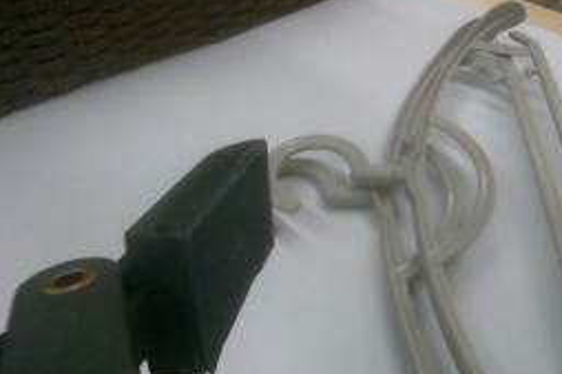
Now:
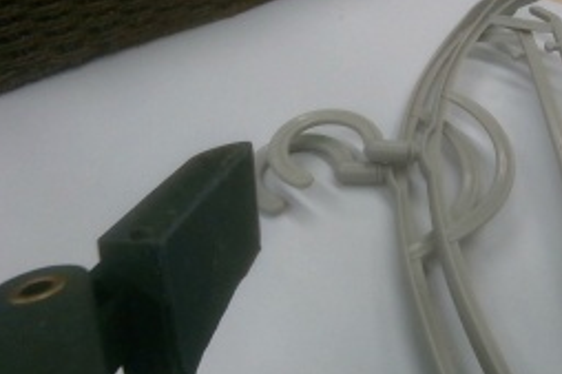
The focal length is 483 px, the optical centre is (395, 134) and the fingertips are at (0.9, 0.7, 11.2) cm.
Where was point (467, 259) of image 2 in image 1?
[451, 281]
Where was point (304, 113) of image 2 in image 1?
[292, 138]
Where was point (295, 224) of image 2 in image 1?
[284, 248]
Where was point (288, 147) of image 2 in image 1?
[277, 171]
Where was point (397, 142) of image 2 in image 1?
[382, 166]
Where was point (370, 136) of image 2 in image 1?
[356, 160]
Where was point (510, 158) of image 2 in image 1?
[491, 179]
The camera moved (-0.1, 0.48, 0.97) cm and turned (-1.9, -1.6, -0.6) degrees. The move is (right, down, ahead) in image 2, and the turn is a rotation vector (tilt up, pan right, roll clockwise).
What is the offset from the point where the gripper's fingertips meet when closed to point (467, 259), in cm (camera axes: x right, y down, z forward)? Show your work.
In image 1: (451, 281)
Lens distortion: small
Without the rotation = (451, 281) rotated by (1.9, 1.6, 0.6) degrees = (463, 265)
Parallax in y = 265 - 259 = 6 px, too small to triangulate
Depth ≈ 24.1 cm
Right of the camera = (x - centre x) * depth / focal length = (467 - 395) * 24.1 / 483 = 3.6 cm
Down from the camera = (y - centre y) * depth / focal length = (259 - 134) * 24.1 / 483 = 6.2 cm
From the fingertips = (right, down, depth) - fingertips = (3.6, 6.2, 24.1) - (0.9, 0.7, 11.2) = (2.7, 5.5, 12.9) cm
Between the fingers? no
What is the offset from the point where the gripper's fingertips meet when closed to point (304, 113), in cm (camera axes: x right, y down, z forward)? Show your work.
In image 1: (292, 138)
Lens distortion: small
Without the rotation = (292, 138) rotated by (1.9, 1.6, 0.6) degrees = (306, 121)
Parallax in y = 121 - 113 = 8 px, too small to triangulate
Depth ≈ 29.9 cm
Right of the camera = (x - centre x) * depth / focal length = (304 - 395) * 29.9 / 483 = -5.6 cm
Down from the camera = (y - centre y) * depth / focal length = (113 - 134) * 29.9 / 483 = -1.3 cm
From the fingertips = (right, down, depth) - fingertips = (-5.6, -1.3, 29.9) - (0.9, 0.7, 11.2) = (-6.5, -2.0, 18.7) cm
Between the fingers? no
